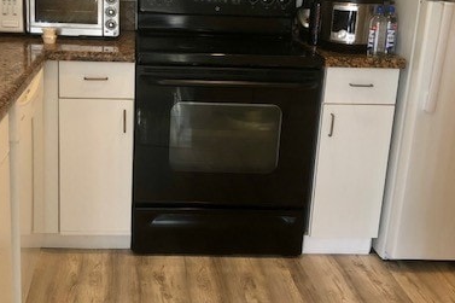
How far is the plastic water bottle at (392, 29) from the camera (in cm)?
266.2
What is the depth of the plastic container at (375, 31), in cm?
265.8
